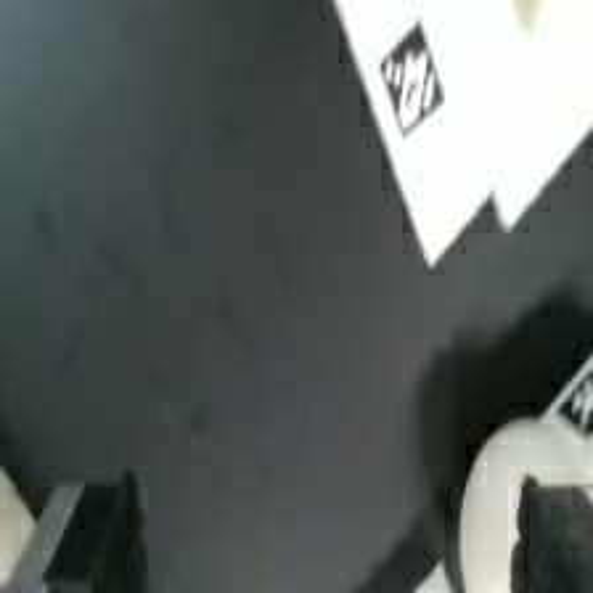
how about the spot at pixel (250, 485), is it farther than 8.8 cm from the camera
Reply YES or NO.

YES.

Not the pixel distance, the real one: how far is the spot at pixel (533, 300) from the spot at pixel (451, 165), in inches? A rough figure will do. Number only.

2

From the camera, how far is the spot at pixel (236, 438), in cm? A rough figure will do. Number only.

20

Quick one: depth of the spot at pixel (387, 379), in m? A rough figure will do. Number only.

0.20

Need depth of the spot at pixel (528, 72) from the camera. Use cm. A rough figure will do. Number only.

11

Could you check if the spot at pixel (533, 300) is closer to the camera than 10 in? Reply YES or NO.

YES.

